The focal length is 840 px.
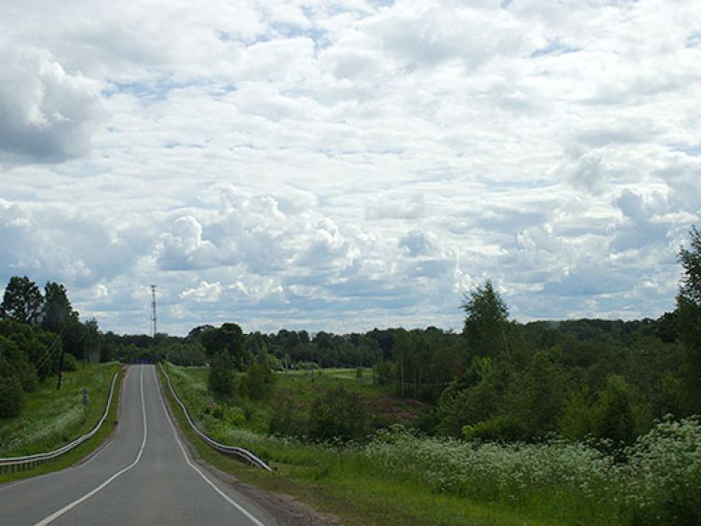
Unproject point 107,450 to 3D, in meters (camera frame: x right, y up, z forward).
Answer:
(-17.16, -13.26, 59.06)

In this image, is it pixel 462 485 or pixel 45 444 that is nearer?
pixel 462 485

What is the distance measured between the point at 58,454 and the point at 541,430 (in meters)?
39.7

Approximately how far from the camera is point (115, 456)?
2075 inches

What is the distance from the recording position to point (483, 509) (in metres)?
16.8

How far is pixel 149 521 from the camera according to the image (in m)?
14.2

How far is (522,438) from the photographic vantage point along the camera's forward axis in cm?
6873

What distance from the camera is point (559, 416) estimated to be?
7025 cm

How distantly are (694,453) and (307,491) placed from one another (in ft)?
37.9

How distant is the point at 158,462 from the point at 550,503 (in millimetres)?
31603

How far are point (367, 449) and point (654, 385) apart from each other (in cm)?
5197

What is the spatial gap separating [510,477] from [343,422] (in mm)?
40058

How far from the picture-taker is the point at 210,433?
66030 mm

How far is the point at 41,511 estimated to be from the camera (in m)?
16.1

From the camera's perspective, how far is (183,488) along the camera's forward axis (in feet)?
78.0

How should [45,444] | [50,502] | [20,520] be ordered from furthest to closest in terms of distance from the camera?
[45,444] > [50,502] > [20,520]

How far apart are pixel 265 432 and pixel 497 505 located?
188ft

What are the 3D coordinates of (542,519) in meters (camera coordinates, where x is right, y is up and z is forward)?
(3.51, -4.69, 15.67)

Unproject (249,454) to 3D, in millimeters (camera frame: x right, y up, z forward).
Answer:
(-4589, -8664, 38073)

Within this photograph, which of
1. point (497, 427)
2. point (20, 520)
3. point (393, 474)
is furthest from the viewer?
point (497, 427)

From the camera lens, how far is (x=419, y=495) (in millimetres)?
19763

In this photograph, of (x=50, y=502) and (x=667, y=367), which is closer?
(x=50, y=502)
